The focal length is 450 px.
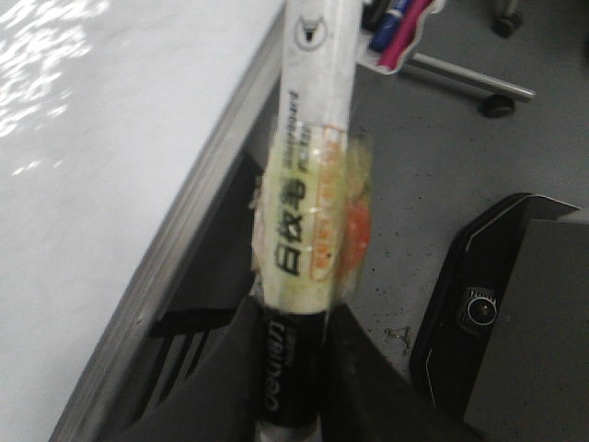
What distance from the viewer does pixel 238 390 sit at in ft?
0.240

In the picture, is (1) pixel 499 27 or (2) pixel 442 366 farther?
(1) pixel 499 27

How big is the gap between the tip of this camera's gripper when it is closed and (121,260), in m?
0.130

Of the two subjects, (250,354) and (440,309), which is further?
(440,309)

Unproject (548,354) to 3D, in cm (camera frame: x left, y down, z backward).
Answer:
(-34.4, 20.6, -62.4)

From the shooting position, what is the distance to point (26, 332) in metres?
0.196

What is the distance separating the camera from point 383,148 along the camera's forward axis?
3.553 feet

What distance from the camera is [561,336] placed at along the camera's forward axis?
61.1 centimetres

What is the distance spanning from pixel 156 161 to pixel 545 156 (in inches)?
40.66

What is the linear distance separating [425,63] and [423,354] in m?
0.634

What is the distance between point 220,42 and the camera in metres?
0.227

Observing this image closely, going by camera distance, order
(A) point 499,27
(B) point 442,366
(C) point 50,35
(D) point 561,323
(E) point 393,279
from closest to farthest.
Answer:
(C) point 50,35 → (D) point 561,323 → (B) point 442,366 → (E) point 393,279 → (A) point 499,27

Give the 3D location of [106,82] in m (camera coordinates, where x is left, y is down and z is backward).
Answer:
(0.082, -0.052, -0.199)

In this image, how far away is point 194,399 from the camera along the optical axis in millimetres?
70

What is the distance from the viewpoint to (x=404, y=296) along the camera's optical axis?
100.7 centimetres

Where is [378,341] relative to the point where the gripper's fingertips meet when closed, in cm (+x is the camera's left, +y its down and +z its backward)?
(-18.3, 27.0, -88.1)

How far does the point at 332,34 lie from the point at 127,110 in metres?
0.143

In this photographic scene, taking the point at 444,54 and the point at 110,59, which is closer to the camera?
the point at 110,59

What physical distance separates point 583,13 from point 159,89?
3.968 ft

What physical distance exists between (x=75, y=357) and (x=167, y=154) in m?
0.103

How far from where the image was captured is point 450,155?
1.056 meters

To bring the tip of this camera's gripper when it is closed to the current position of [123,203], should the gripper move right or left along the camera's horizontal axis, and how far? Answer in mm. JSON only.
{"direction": "left", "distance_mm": 80}

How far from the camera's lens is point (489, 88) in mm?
1009

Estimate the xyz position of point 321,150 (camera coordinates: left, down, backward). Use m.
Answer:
(-0.006, -0.011, -0.094)

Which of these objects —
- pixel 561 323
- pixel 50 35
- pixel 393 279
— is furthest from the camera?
pixel 393 279

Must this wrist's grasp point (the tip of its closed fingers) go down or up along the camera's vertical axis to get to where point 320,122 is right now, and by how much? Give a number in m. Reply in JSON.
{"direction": "up", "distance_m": 0.049}

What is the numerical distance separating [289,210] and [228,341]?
2.9cm
